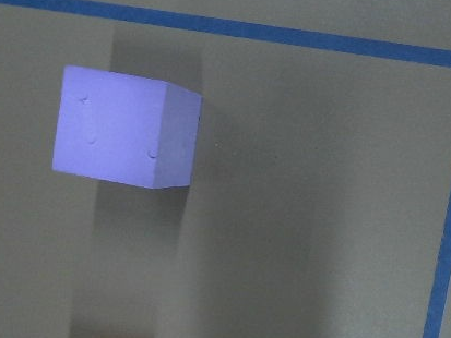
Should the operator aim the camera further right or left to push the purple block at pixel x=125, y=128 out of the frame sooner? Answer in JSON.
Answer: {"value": "right"}
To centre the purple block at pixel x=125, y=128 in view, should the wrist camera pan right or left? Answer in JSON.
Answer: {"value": "left"}
